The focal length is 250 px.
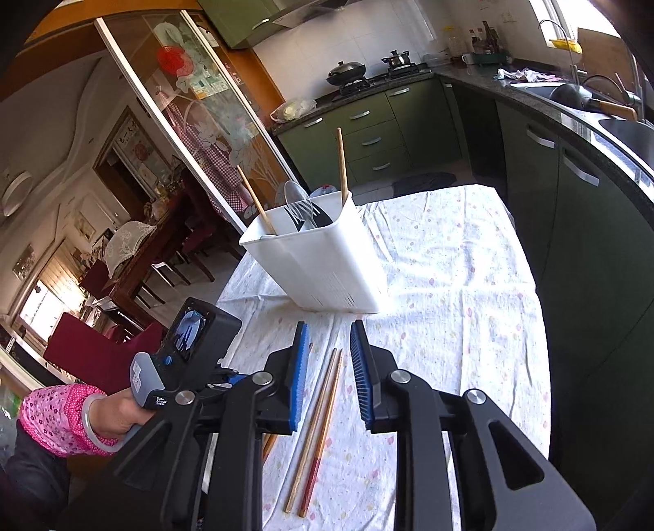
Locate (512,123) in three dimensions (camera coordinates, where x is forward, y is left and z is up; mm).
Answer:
(534, -604, 469)

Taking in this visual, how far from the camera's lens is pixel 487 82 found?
2.044 ft

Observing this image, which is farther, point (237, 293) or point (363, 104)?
point (363, 104)

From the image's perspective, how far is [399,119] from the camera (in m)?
1.475

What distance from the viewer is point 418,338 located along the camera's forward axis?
27.8cm

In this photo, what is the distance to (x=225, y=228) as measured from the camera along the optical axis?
1847mm

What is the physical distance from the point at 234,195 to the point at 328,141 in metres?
0.862

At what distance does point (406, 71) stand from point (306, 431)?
6.734 ft

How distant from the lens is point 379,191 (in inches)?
76.06

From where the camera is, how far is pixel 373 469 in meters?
0.194

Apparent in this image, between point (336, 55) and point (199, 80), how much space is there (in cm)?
119.2

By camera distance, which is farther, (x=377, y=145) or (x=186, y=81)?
(x=377, y=145)

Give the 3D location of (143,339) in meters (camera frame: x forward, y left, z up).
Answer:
(1.245, 1.145, -0.437)

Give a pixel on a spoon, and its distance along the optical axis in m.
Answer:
[294, 196], 0.282 m

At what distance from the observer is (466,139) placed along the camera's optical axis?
1203mm

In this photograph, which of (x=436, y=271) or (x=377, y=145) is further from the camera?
(x=377, y=145)

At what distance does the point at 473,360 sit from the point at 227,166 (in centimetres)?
143.2

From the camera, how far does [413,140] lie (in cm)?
157.4
